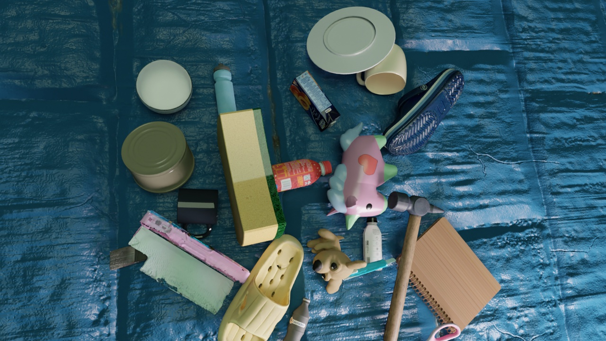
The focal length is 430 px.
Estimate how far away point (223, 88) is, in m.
0.94
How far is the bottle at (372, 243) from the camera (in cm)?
95.9
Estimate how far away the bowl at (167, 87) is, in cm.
92.7
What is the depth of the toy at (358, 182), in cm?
95.6
